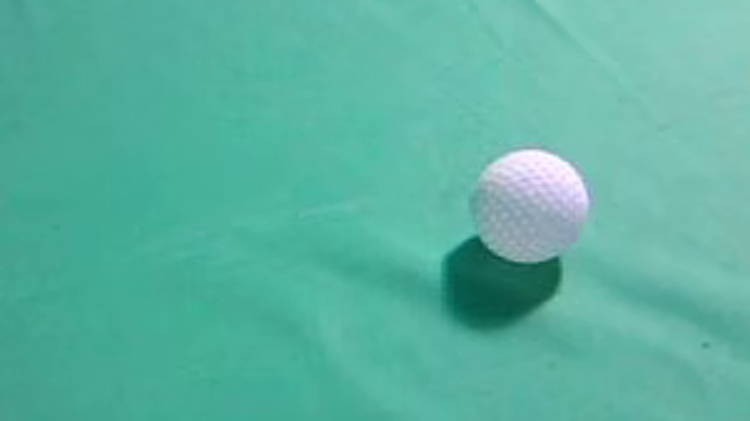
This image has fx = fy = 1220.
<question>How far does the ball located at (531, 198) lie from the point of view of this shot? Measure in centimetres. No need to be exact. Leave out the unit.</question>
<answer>42</answer>
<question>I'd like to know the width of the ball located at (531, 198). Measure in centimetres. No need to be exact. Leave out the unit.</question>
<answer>4</answer>
